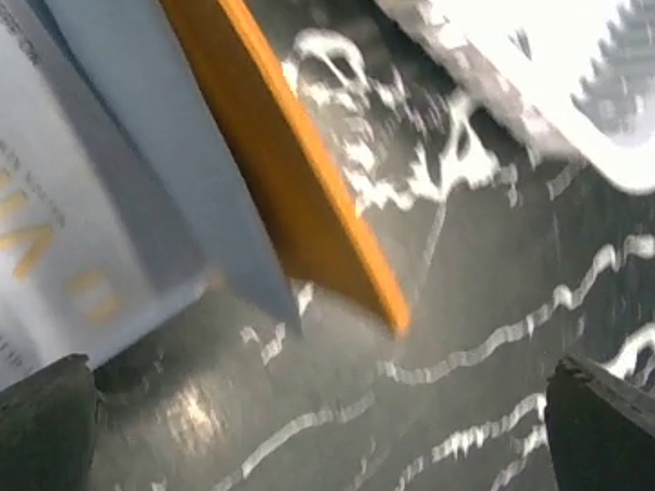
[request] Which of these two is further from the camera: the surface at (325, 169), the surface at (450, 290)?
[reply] the surface at (450, 290)
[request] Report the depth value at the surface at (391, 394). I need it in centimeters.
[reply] approx. 23.5 centimetres
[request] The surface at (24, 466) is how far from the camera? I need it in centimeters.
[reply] approx. 10.9 centimetres
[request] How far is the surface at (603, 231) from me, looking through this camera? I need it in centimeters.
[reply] approx. 27.1 centimetres
